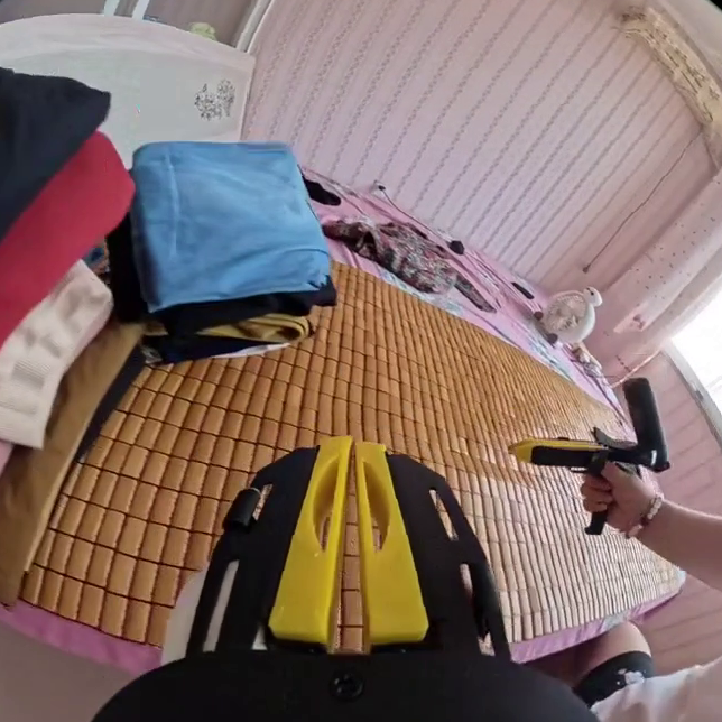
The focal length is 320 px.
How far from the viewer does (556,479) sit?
63.9 cm

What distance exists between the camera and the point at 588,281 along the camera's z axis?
7.028ft

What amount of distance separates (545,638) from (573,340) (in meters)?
1.323

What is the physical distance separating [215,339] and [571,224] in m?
2.426

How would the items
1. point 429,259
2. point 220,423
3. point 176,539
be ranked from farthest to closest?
point 429,259
point 220,423
point 176,539

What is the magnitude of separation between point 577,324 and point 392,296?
1.014m

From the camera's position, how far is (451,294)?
1142 mm

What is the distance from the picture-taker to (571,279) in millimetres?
2163

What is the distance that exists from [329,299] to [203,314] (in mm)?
206

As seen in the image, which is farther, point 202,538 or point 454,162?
point 454,162

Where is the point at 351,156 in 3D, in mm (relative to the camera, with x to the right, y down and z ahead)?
(-55, -1233, 1726)

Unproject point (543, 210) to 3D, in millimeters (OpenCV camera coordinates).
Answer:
(1200, -1081, 1860)

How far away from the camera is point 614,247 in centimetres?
192.6

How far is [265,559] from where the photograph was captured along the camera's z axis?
0.211 ft

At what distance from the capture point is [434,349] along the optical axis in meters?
0.782

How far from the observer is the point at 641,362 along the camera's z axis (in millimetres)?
1672

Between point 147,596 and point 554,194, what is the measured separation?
2.564m

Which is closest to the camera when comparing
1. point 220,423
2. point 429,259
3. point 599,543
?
point 220,423

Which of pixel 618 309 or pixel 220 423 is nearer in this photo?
pixel 220 423

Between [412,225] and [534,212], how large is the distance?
104.8cm

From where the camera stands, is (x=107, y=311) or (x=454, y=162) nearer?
(x=107, y=311)

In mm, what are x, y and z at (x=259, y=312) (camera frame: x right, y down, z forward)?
(-126, -64, 389)

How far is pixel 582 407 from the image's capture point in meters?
1.043
